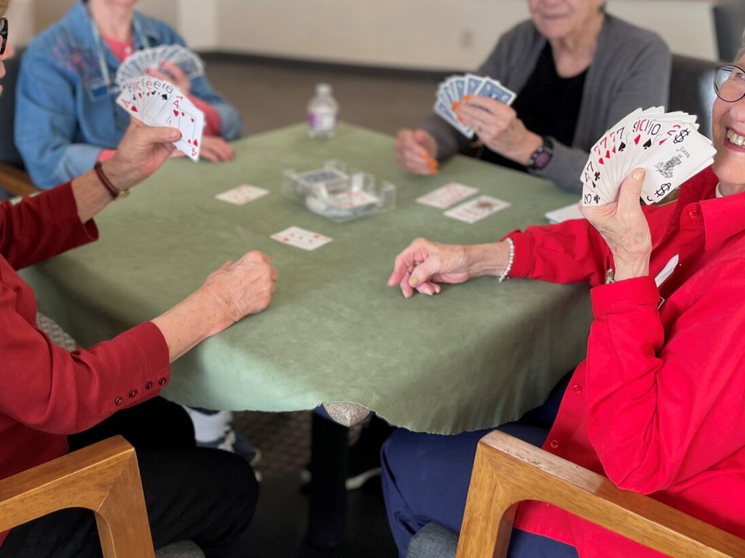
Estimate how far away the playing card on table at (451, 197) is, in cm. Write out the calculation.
Edge pixels: (416, 201), (478, 190)
True span ~ 14.2 cm
Span in the image = sqrt((478 - 416)**2 + (201 - 190)**2) = 63 px
Focal length ~ 910 px
Distance from the camera = focal length * true span / span in the image = 910 * 14.2 / 63 = 205.1 cm
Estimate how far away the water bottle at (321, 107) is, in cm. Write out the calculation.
Edge pixels: (323, 82), (323, 137)
True span ~ 14.9 cm
Span in the image = 137 - 82 = 55 px
Distance from the camera = focal length * true span / span in the image = 910 * 14.9 / 55 = 246.5 cm
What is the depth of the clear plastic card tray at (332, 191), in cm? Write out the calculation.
Edge pixels: (285, 171), (386, 209)
True span ~ 23.8 cm
Span in the image = sqrt((386 - 285)**2 + (209 - 171)**2) = 108 px
Distance from the camera = focal length * true span / span in the image = 910 * 23.8 / 108 = 200.5 cm
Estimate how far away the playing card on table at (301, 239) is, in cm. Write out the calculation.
Edge pixels: (271, 235), (332, 240)
True span ~ 12.2 cm
Span in the image = sqrt((332 - 271)**2 + (240 - 235)**2) = 61 px
Distance from the camera = focal length * true span / span in the image = 910 * 12.2 / 61 = 182.0 cm
